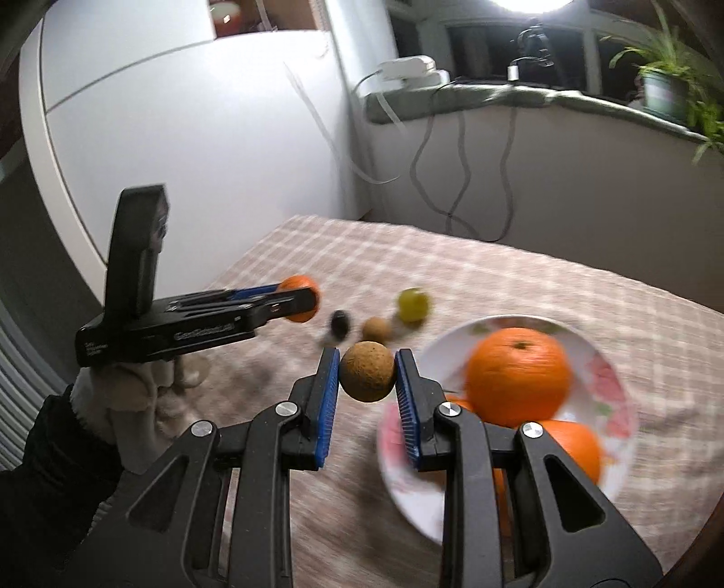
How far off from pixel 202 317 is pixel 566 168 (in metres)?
0.61

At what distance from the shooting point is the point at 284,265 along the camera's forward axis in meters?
0.39

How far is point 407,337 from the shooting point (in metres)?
0.25

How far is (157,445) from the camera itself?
140mm

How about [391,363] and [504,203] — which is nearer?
[391,363]

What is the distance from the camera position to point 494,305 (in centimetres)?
25.5

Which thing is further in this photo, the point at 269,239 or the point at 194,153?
the point at 269,239

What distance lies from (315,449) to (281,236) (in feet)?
1.44

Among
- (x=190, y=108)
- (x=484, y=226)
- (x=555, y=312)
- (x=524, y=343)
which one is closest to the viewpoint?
(x=524, y=343)

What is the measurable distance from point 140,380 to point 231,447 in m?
0.13

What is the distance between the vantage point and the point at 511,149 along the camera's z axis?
1.473 ft

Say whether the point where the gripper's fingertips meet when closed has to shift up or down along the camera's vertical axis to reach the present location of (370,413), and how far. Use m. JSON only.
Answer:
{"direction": "down", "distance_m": 0.061}

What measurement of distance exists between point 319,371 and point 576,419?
183mm

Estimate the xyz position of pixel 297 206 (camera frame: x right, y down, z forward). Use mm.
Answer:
(-139, -167, 565)

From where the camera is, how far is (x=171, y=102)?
0.28 metres

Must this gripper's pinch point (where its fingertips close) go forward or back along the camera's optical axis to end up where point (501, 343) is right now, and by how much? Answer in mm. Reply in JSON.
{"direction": "forward", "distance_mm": 25}

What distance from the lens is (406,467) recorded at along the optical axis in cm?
13.7

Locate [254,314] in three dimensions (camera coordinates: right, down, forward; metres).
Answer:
(-0.062, 0.016, 0.151)

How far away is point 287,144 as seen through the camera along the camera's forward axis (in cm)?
49.5

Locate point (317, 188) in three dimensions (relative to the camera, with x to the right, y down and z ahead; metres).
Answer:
(-0.104, -0.218, 0.596)

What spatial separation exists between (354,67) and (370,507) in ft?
2.69

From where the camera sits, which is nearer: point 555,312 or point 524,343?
point 524,343

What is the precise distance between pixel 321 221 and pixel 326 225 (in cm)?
1.9

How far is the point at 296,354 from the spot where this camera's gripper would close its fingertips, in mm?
150

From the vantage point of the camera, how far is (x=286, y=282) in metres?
0.22

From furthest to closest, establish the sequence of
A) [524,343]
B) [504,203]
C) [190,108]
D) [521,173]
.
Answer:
[504,203], [521,173], [190,108], [524,343]

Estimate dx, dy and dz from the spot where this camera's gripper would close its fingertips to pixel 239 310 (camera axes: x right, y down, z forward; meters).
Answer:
(-0.069, -0.023, 0.013)
